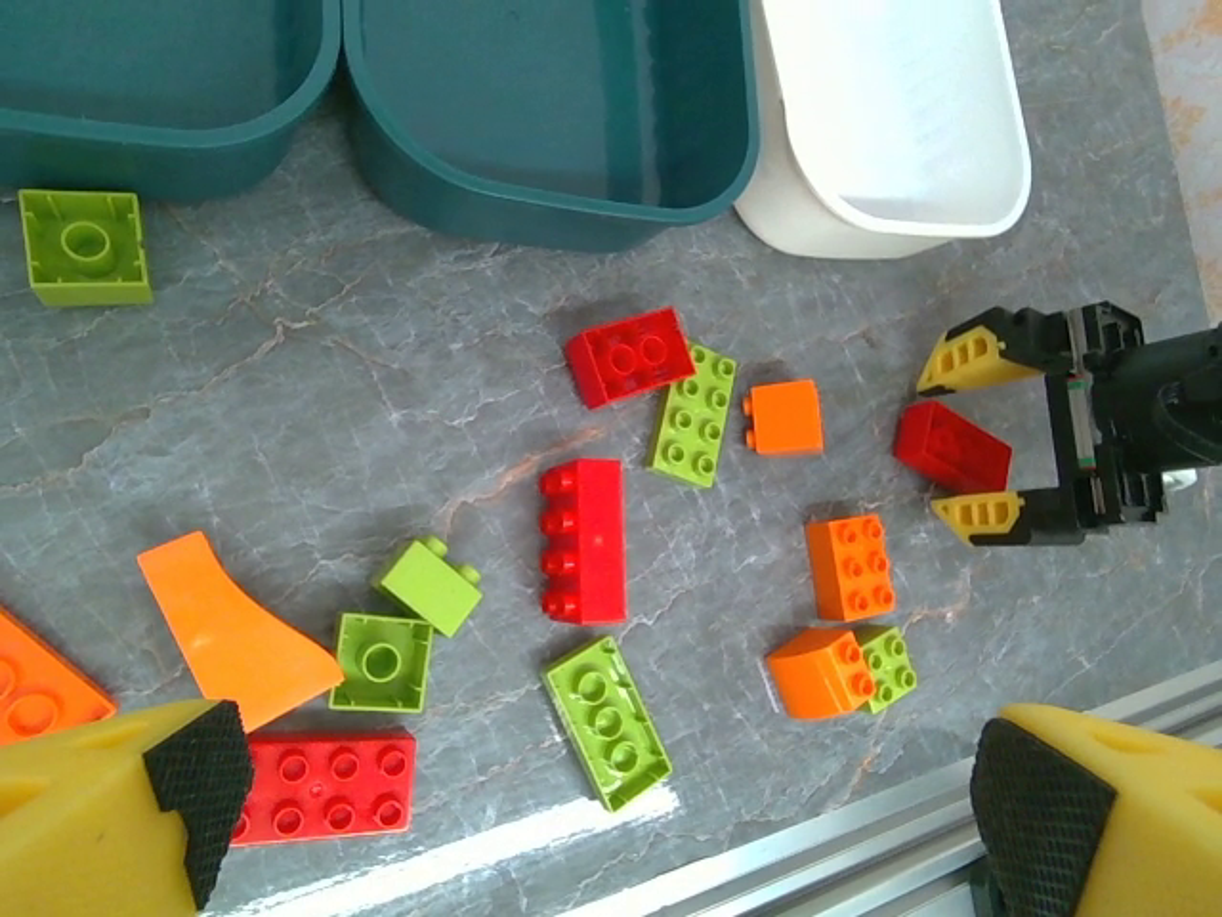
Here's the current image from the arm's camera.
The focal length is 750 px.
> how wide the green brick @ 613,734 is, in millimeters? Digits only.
33
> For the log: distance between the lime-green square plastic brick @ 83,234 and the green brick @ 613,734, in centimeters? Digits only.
26.0
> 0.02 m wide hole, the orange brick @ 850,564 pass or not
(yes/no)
no
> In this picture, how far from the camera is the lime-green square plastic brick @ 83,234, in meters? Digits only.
0.241
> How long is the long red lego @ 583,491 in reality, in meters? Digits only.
0.062
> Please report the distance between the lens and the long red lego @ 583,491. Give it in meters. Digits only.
0.290
